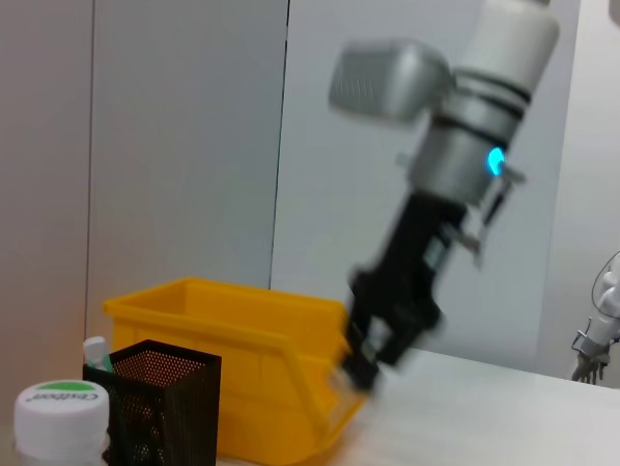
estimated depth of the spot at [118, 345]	22.3 inches
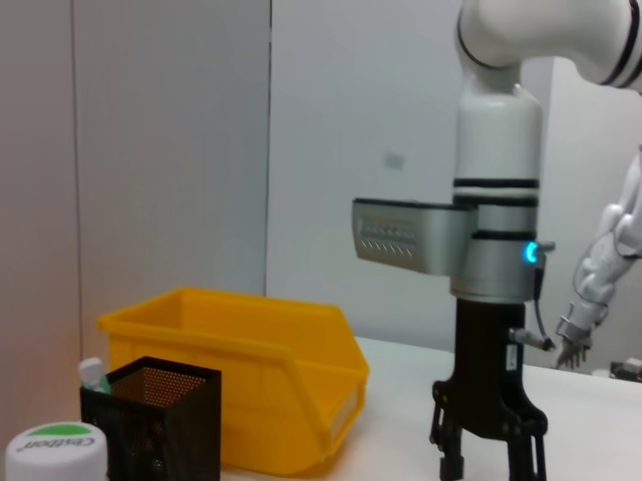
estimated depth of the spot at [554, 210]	95.7 inches
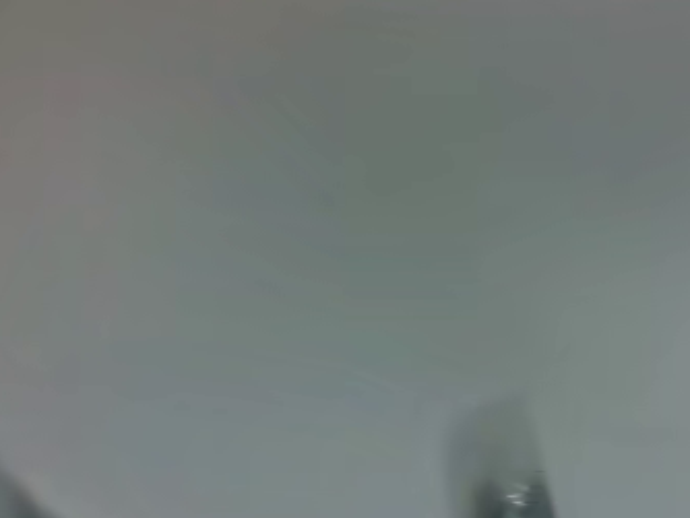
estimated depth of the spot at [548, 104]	11.1 inches
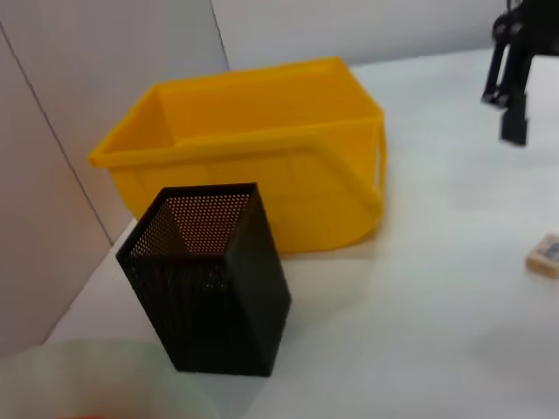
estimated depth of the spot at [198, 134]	20.8 inches
